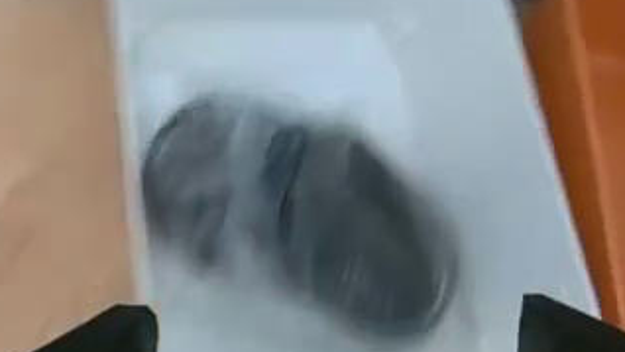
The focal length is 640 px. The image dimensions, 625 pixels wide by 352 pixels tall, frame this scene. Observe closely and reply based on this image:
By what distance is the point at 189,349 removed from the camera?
23.0cm

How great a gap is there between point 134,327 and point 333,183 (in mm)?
162

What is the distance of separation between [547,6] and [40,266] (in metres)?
0.219

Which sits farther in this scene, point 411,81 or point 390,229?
point 411,81

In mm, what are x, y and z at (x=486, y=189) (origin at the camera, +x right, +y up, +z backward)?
(64, -5, -241)

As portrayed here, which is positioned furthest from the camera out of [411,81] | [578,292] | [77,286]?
[411,81]

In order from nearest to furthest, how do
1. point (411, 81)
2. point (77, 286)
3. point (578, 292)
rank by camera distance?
point (578, 292), point (77, 286), point (411, 81)

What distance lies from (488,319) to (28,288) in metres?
0.175

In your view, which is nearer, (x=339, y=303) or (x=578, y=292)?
(x=578, y=292)

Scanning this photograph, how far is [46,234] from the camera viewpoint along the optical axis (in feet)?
0.786

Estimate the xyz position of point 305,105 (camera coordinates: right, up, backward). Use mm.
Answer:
(-4, 31, -284)

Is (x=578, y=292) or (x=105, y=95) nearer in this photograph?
(x=578, y=292)

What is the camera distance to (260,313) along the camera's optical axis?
0.806 feet

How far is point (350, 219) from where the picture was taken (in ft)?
0.797

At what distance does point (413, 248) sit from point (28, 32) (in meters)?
0.184

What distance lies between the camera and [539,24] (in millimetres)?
259

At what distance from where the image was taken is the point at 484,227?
243 mm

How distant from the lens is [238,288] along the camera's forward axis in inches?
9.71

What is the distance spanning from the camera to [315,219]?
244 mm

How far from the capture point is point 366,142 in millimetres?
275

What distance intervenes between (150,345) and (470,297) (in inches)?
7.22

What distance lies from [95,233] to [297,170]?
0.083 m

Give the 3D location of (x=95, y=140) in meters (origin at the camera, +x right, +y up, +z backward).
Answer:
(-0.090, 0.014, -0.258)
